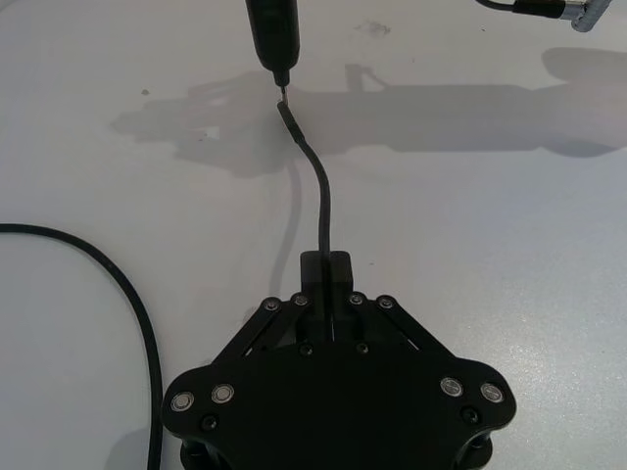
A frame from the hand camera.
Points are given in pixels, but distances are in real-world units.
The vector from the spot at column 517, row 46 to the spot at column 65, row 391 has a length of 39.4 centimeters.
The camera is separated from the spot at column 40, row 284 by 19.2 centimeters.
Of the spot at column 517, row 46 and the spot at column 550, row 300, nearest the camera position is the spot at column 550, row 300.
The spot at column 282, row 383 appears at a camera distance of 10.1 centimeters.
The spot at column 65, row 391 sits 17.0 centimeters from the camera.
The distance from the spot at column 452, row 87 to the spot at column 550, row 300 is 17.1 centimeters.
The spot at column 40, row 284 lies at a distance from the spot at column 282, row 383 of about 15.9 centimeters.
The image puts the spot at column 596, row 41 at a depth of 32.9 centimeters.
